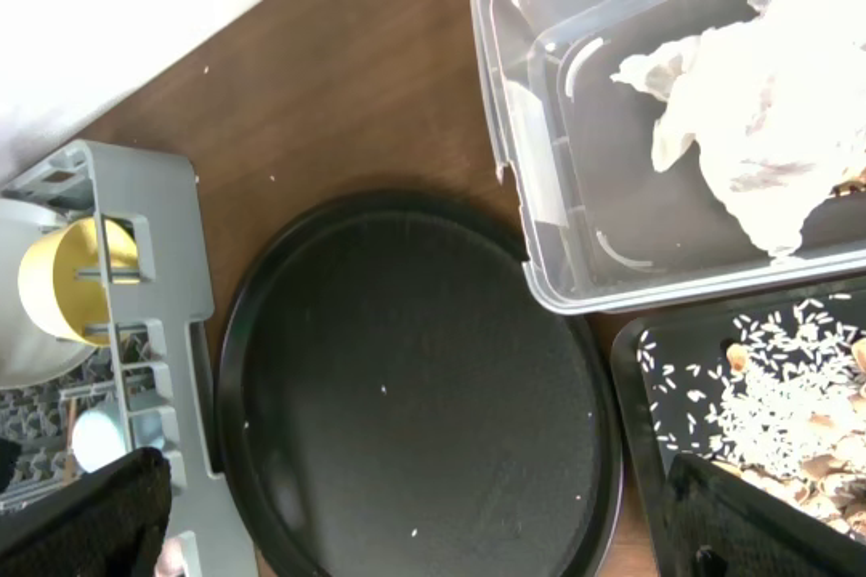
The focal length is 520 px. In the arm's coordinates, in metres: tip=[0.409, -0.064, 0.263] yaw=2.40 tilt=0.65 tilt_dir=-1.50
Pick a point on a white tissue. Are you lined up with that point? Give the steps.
White tissue: pixel (776, 85)
Spot straight below the gripper: (619, 344)
Error right in the picture ~ 0.079 m
Error up in the picture ~ 0.137 m
Picture right, in the arm's axes = (cos(yaw), sin(yaw)) = (cos(2.40), sin(2.40)) = (-0.737, 0.675)
Picture up, in the arm's axes = (-sin(yaw), cos(yaw)) = (-0.675, -0.737)
Move = error right * picture right + error up * picture up = 0.079 * (-0.737, 0.675) + 0.137 * (-0.675, -0.737) = (-0.151, -0.048) m
Goal = tip + move = (0.409, -0.064) + (-0.151, -0.048) = (0.258, -0.112) m
Distance to move = sqrt((-0.151)**2 + (-0.048)**2) = 0.158 m
Lined up (within 0.02 m)? 0.158 >= 0.02, so no
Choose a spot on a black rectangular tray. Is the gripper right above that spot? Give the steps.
Black rectangular tray: pixel (691, 330)
Spot straight below the gripper: (619, 344)
Error right in the picture ~ 0.042 m
Error up in the picture ~ 0.011 m
Picture right, in the arm's axes = (cos(yaw), sin(yaw)) = (cos(2.40), sin(2.40)) = (-0.737, 0.675)
Picture up, in the arm's axes = (-sin(yaw), cos(yaw)) = (-0.675, -0.737)
Move = error right * picture right + error up * picture up = 0.042 * (-0.737, 0.675) + 0.011 * (-0.675, -0.737) = (-0.038, 0.020) m
Goal = tip + move = (0.409, -0.064) + (-0.038, 0.020) = (0.371, -0.044) m
Distance to move = sqrt((-0.038)**2 + 0.020**2) = 0.043 m
Lined up (within 0.02 m)? 0.043 >= 0.02, so no
